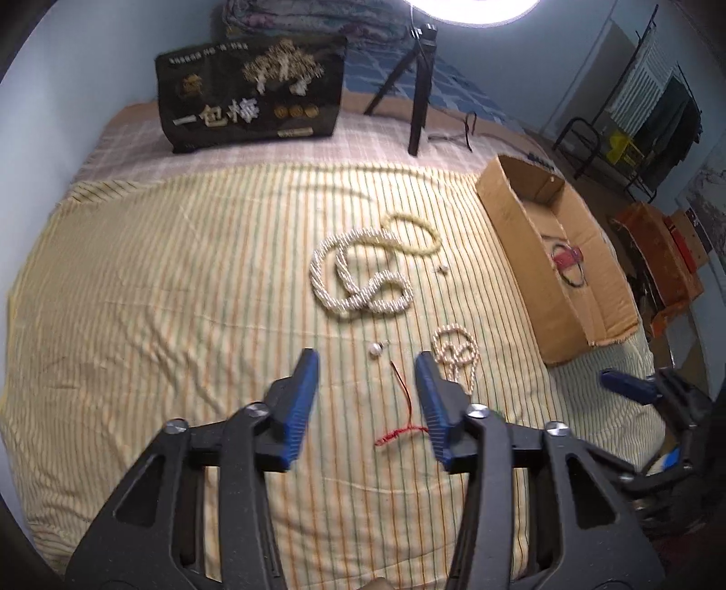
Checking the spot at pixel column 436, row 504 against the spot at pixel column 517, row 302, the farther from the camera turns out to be the spot at pixel column 517, row 302.
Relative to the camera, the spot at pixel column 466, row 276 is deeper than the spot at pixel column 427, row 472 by 9.5 centimetres.
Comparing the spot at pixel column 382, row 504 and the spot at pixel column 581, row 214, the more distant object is the spot at pixel column 581, row 214.
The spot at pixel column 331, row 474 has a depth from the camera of 16.0 centimetres.
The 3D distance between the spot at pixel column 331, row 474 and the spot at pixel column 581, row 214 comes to 45.3 centimetres.
